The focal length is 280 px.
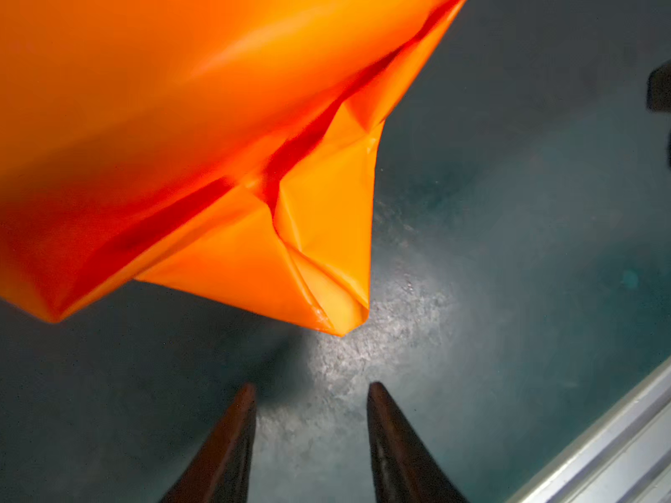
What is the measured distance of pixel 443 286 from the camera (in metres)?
0.153

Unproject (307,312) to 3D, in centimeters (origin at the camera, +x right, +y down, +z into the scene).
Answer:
(-1.3, 2.4, 12.1)

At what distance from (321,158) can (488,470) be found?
0.174 metres

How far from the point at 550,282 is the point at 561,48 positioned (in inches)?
5.10

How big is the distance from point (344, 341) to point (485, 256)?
8.8 cm

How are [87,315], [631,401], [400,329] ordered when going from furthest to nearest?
[631,401] > [400,329] > [87,315]

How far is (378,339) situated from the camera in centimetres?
14.3

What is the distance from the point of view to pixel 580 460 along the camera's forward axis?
0.171 m

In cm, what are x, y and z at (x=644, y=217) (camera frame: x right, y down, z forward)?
(18.8, -2.0, 18.9)

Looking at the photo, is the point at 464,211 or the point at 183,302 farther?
the point at 464,211

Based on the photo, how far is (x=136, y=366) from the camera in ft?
0.375

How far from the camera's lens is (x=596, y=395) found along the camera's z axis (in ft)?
0.580

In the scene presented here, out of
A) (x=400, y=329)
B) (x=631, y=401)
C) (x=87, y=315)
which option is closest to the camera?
(x=87, y=315)

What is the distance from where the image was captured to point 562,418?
0.559 ft

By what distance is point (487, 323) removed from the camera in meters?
0.160

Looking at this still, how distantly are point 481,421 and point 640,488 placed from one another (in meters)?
0.110

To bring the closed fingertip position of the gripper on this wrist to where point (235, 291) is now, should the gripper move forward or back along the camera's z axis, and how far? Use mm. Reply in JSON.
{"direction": "forward", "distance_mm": 22}

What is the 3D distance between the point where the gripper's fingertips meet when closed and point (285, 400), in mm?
42

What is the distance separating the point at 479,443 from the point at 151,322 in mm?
173

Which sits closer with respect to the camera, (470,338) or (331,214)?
(331,214)

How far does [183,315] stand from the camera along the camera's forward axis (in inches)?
4.70

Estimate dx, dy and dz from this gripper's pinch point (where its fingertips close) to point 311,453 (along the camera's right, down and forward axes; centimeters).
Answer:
(-0.3, 4.0, 3.9)

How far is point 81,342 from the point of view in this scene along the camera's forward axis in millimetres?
109

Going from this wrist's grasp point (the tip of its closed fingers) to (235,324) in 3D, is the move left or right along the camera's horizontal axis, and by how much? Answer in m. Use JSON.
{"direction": "left", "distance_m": 0.037}

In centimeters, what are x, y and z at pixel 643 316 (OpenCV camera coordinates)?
(18.4, 3.6, 18.7)

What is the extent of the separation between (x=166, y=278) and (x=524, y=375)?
188 mm

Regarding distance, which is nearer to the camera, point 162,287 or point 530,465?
point 162,287
